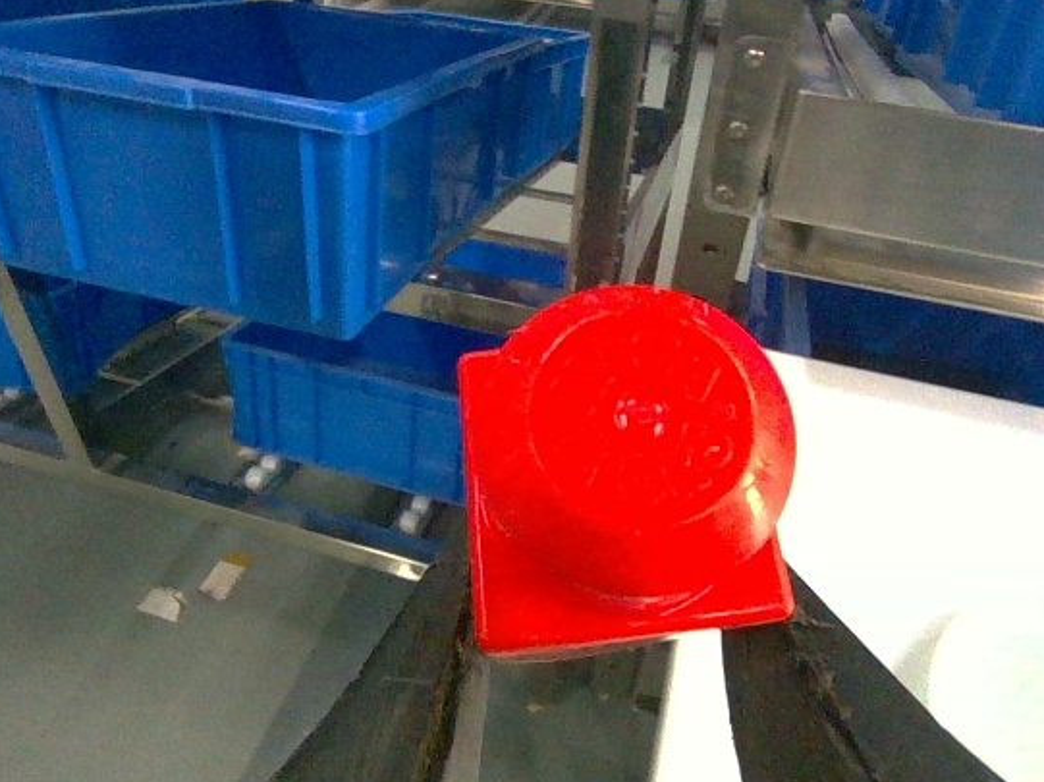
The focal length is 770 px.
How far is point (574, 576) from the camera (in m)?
0.07
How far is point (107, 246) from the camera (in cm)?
57.0
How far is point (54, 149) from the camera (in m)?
0.53
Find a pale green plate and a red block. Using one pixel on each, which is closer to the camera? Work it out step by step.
Pale green plate: at (1039, 682), depth ≈ 33.5 cm
Red block: at (628, 462), depth ≈ 6.6 cm
Comparison: 6.6 < 33.5
Closer to the camera: red block
